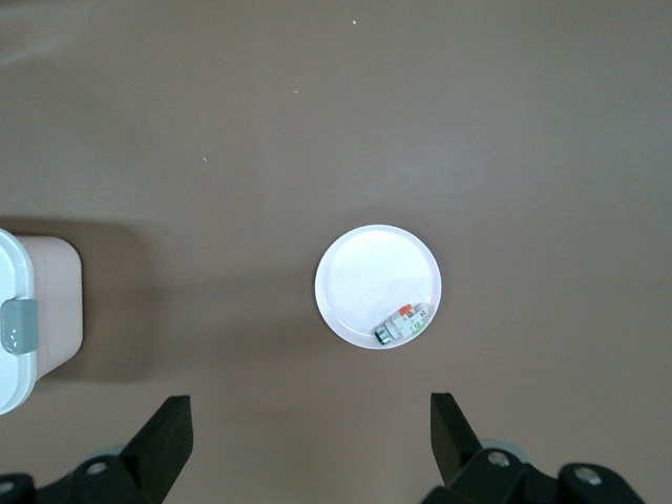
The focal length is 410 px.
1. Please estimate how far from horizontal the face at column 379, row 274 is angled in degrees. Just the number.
1
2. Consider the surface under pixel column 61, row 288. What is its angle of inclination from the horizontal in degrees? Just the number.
82
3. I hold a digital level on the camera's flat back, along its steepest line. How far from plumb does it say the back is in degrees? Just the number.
84
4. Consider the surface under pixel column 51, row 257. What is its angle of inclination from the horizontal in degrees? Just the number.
81
